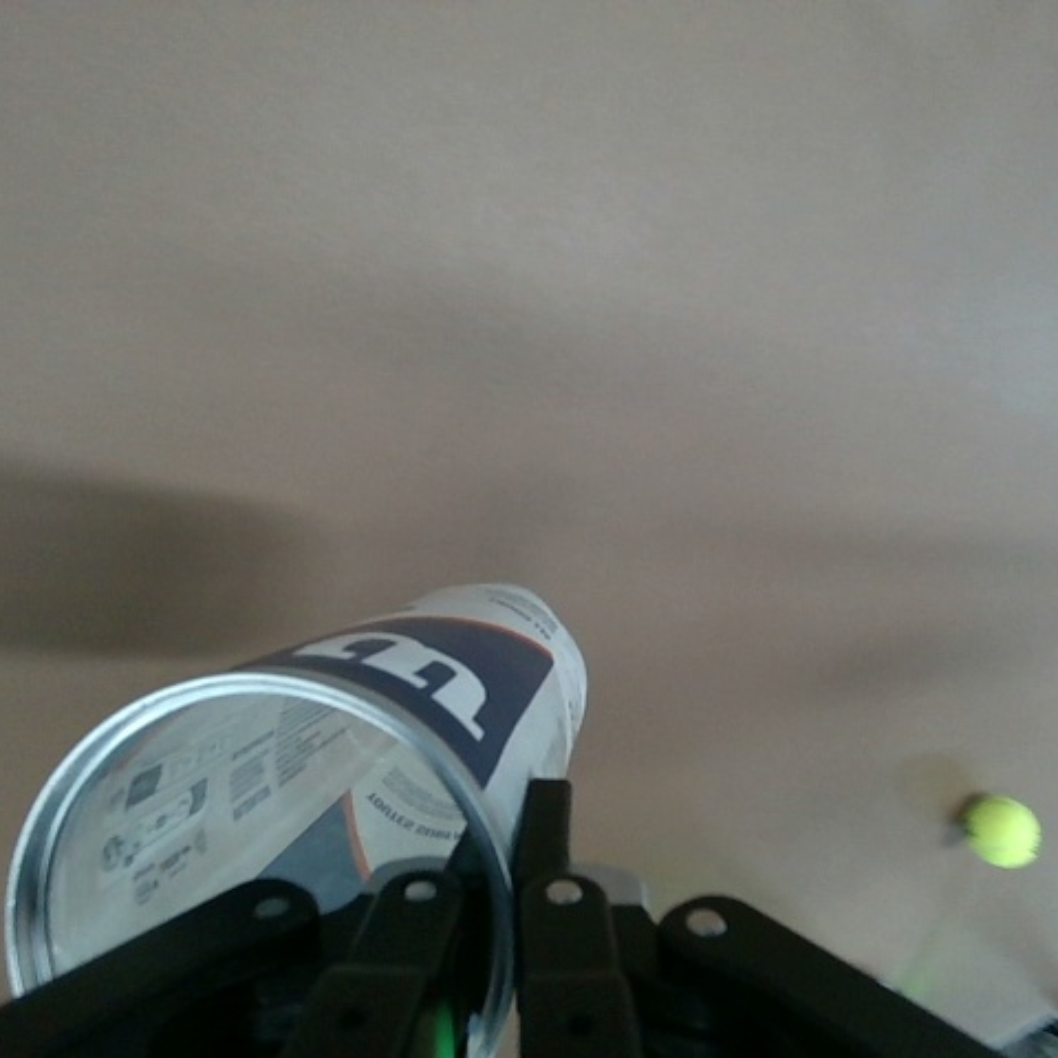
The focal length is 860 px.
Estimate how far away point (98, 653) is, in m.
0.369
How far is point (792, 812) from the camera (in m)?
0.709
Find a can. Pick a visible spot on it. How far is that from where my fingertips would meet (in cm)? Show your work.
Where the fingertips would meet: pixel (521, 861), depth ≈ 16.4 cm
Can: pixel (340, 759), depth ≈ 21.8 cm
Forward = object depth - fingertip depth = 21.8 - 16.4 = 5.4 cm
Right of the fingertips ≈ -5.0 cm
Down from the fingertips ≈ -0.6 cm
Straight-line distance = √(forward² + right² + down²) = √(5.4² + (-5.0)² + (-0.6)²) = 7.4 cm
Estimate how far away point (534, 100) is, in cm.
38.2
